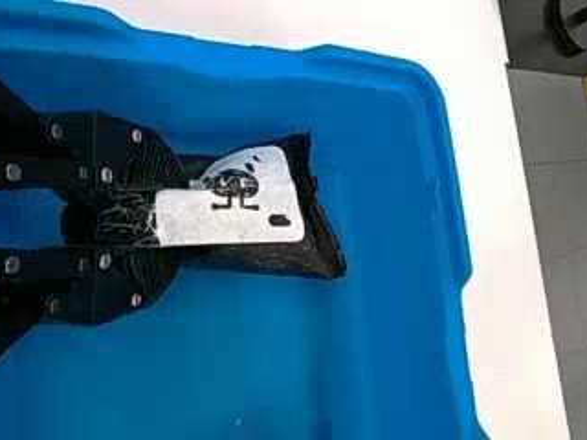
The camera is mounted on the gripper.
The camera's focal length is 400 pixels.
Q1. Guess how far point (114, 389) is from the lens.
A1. Estimated at 19.8 cm.

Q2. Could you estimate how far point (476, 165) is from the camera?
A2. Somewhere near 32.4 cm.

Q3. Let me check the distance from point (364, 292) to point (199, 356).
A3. Roughly 10.5 cm in a straight line.

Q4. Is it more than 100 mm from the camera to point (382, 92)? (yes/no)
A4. Yes.

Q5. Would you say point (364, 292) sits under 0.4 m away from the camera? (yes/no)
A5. Yes.

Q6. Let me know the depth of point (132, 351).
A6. 20.4 cm, roughly.

